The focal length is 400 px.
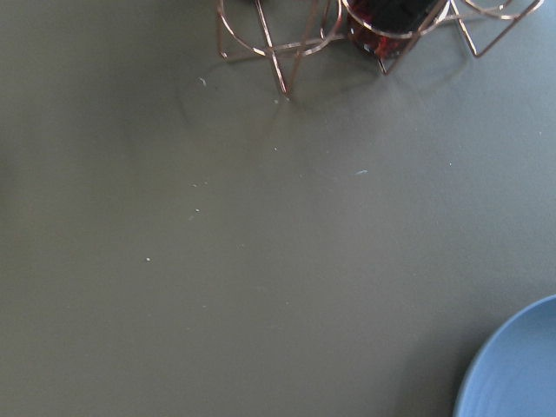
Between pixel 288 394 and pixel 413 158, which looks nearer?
pixel 288 394

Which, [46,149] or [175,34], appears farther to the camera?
[175,34]

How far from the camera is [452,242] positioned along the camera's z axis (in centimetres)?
31.0

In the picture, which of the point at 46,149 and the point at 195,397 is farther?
the point at 46,149

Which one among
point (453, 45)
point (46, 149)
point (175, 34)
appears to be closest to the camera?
point (46, 149)

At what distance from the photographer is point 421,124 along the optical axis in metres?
0.329

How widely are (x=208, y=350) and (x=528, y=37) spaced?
0.380 meters

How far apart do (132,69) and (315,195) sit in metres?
0.170

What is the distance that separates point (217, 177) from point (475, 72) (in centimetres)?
23.9

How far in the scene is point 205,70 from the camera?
1.040 feet

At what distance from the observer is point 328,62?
332 millimetres

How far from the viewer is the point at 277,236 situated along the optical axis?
0.969 ft

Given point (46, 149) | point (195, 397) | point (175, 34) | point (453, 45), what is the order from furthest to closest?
point (453, 45) → point (175, 34) → point (46, 149) → point (195, 397)

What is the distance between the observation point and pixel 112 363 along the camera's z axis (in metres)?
0.264

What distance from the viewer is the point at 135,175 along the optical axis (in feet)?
0.961

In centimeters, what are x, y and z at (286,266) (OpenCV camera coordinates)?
(0.6, 4.0, 29.1)

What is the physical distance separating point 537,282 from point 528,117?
0.139 meters

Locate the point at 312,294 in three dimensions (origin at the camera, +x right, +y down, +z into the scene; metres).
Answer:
(0.024, 0.060, 0.289)

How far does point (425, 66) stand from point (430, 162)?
8.6cm

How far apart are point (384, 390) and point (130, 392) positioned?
0.560 ft

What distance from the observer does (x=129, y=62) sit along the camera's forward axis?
31.1 cm

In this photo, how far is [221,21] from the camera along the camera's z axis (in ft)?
1.066

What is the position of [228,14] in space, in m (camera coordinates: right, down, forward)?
(-0.040, -0.161, 0.330)
